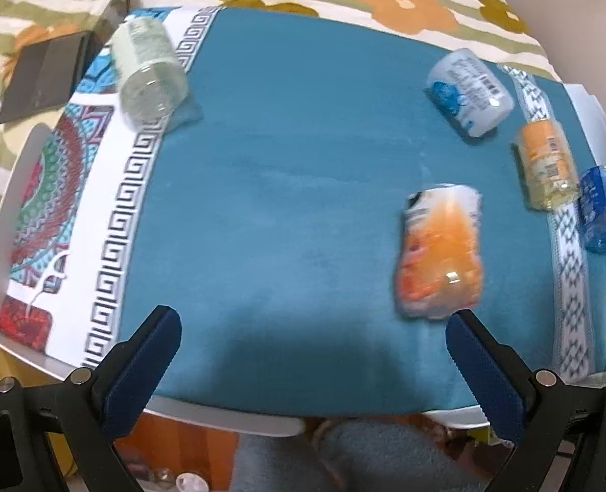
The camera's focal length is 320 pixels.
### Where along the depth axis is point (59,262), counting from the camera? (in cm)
20.7 centimetres

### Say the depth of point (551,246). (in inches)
10.1 inches

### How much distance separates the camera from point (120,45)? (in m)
0.198 metres

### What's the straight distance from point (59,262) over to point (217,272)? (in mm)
145 millimetres

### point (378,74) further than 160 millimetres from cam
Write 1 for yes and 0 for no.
1

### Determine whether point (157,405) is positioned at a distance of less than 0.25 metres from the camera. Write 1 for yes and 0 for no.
1

